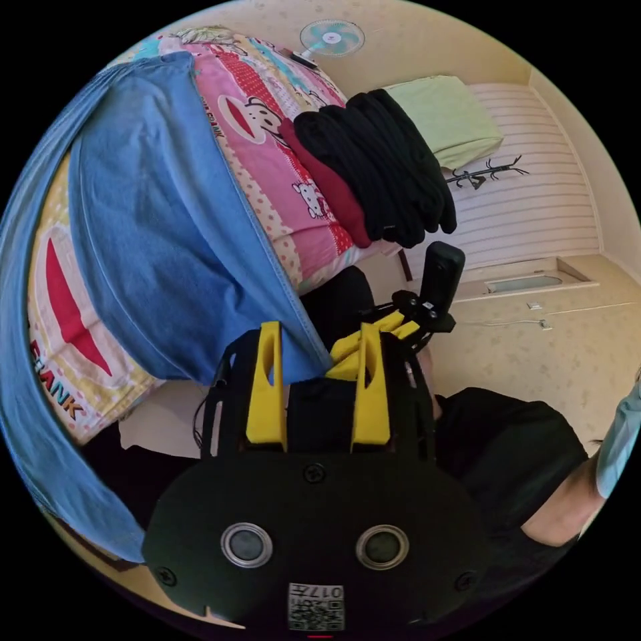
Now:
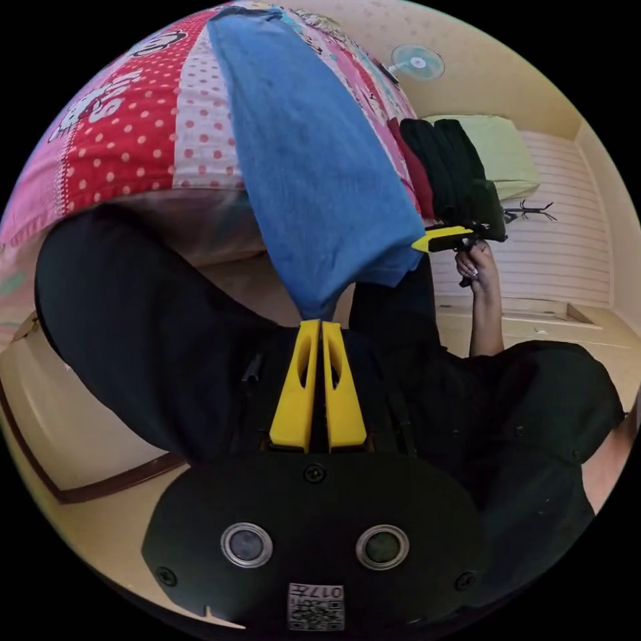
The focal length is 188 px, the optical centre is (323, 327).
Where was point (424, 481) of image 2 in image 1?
on the gripper
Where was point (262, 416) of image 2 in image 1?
on the gripper
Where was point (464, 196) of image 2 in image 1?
[412, 204]
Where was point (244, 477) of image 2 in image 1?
on the gripper
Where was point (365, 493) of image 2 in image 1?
on the gripper
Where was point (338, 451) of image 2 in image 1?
on the gripper
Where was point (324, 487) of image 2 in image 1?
on the gripper
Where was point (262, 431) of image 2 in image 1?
on the gripper
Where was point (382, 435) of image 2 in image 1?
on the gripper
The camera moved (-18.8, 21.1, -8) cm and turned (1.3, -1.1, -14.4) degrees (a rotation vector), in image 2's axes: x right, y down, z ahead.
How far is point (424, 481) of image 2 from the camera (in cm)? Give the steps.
In image 1: it moves with the camera, so can't triangulate
Depth ≈ 4.1 cm
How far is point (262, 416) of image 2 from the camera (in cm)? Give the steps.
In image 1: it moves with the camera, so can't triangulate
Depth ≈ 6.7 cm
